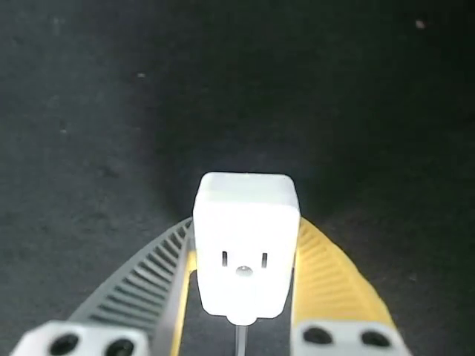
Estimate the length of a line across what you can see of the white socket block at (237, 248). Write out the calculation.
Actual span ≈ 3.2 cm
Opposite edges: (196, 247), (294, 251)
Apparent span = √((294 - 196)² + (251 - 247)²) = 98 px
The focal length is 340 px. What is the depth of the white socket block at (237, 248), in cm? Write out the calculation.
Depth = focal length × actual span / apparent span = 340 × 3.2 / 98 = 11.1 cm
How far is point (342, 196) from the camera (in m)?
0.14
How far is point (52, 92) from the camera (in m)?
0.11
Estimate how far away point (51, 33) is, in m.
0.10
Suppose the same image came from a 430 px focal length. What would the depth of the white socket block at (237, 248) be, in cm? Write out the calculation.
Depth = focal length × actual span / apparent span = 430 × 3.2 / 98 = 14.0 cm
